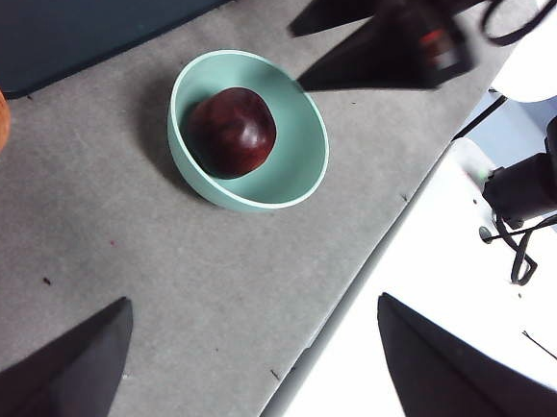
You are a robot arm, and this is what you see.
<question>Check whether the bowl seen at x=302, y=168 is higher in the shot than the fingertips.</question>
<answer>yes</answer>
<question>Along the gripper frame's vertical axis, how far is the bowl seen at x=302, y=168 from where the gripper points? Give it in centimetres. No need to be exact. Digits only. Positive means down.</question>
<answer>2</answer>
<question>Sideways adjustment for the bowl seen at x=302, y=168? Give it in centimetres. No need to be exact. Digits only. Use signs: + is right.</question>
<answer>3</answer>
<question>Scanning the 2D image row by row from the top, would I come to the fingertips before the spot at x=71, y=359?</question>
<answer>yes</answer>
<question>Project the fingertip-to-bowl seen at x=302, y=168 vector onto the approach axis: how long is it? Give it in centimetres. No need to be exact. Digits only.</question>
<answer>22</answer>
